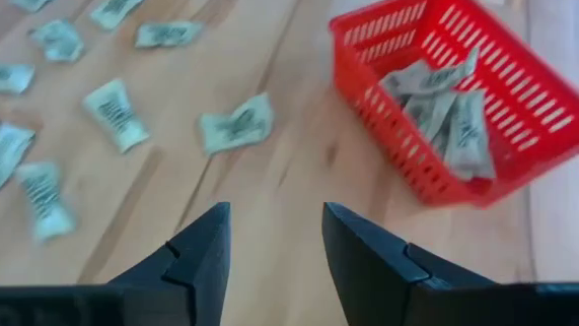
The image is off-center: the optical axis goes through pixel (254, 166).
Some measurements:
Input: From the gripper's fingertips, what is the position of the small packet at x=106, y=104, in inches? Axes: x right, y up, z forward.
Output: -4.8, 2.5, 5.6
